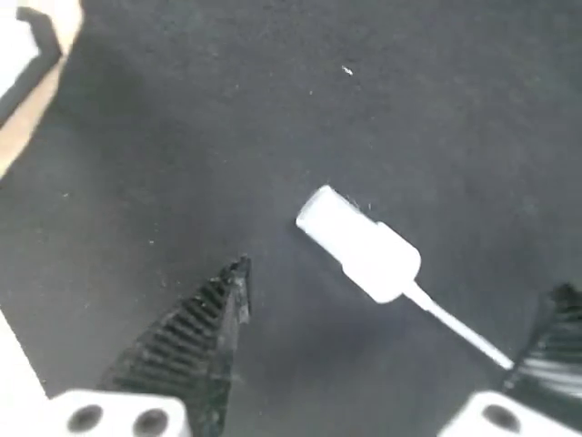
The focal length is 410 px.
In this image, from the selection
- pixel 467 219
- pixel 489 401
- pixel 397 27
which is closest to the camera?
pixel 489 401

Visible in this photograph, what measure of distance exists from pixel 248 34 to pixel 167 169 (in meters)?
0.055

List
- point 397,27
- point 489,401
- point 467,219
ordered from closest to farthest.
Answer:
point 489,401, point 397,27, point 467,219

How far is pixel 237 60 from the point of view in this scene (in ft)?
0.439

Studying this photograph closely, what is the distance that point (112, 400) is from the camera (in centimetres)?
7.4

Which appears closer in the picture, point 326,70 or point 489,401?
point 489,401

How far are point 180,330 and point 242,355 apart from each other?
10.2cm

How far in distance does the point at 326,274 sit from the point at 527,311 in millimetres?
87

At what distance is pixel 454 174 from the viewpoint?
14.9 centimetres

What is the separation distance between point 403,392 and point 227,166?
137 millimetres

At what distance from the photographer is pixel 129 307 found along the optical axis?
18.0 cm

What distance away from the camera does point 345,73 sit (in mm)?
134

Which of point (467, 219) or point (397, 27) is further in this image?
point (467, 219)

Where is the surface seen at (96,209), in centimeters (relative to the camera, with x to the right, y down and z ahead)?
(-7.3, -0.2, 16.0)

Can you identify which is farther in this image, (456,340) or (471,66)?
(456,340)

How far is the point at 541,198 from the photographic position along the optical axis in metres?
0.152

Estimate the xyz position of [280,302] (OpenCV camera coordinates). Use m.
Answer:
(-0.002, 0.038, 0.177)

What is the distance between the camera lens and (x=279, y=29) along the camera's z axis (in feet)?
0.425

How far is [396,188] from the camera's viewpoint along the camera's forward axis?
152mm

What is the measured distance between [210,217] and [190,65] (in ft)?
0.182

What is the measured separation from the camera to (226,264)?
0.553ft

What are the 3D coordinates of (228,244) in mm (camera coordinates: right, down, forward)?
(-23, 12, 164)

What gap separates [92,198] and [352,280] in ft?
0.352
